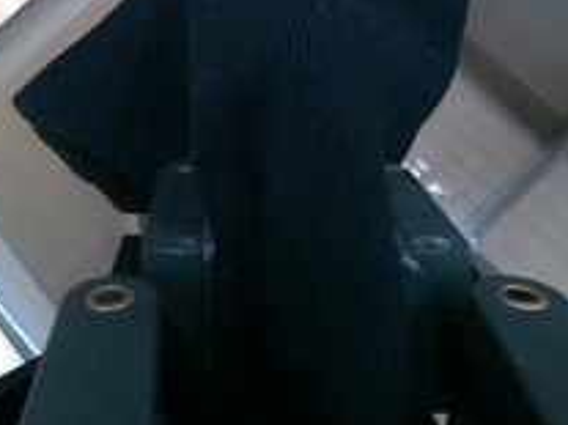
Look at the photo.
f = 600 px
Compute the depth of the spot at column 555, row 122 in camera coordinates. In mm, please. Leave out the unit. 170
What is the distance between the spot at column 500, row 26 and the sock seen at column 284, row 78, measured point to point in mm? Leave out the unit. 102
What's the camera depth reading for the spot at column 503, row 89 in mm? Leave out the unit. 172
